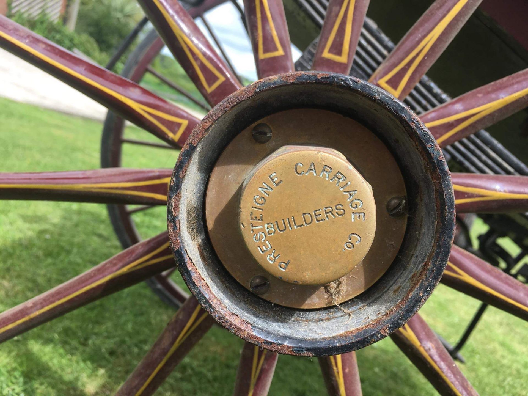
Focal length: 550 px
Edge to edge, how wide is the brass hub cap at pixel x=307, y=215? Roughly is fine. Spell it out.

Seven centimetres.

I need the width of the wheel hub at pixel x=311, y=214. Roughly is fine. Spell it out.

Fifteen centimetres.

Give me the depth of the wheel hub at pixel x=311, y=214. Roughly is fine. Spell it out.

Twenty-nine centimetres.

